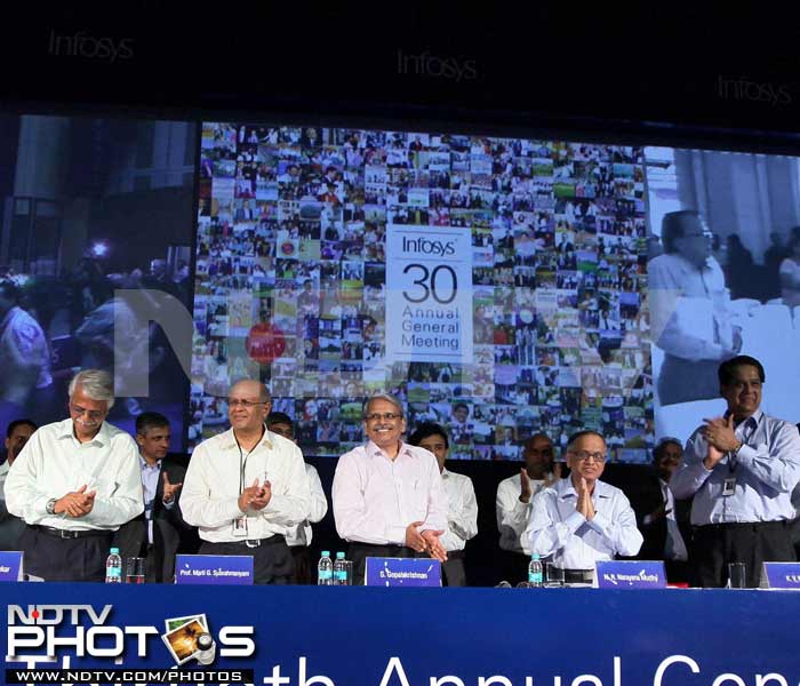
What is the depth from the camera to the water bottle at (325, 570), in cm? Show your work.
Edge pixels: (325, 550), (325, 585)
Physical size parallel to the image plane ≈ 11.9 cm
Size in pixels = 585 − 550 = 35 px
Focal length ≈ 1140 px
Depth = focal length × physical size / size in pixels = 1140 × 11.9 / 35 = 387.6 cm
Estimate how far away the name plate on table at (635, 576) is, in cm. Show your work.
Edge pixels: (596, 574), (665, 574)
Physical size parallel to the image plane ≈ 20.9 cm
Size in pixels = 665 − 596 = 69 px
Depth = focal length × physical size / size in pixels = 1140 × 20.9 / 69 = 345.3 cm
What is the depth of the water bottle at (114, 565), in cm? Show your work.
Edge pixels: (114, 547), (114, 583)
Physical size parallel to the image plane ≈ 10.9 cm
Size in pixels = 583 − 547 = 36 px
Depth = focal length × physical size / size in pixels = 1140 × 10.9 / 36 = 345.2 cm
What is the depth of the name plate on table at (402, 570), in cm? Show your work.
Edge pixels: (364, 572), (441, 572)
Physical size parallel to the image plane ≈ 22.9 cm
Size in pixels = 441 − 364 = 77 px
Depth = focal length × physical size / size in pixels = 1140 × 22.9 / 77 = 339.0 cm
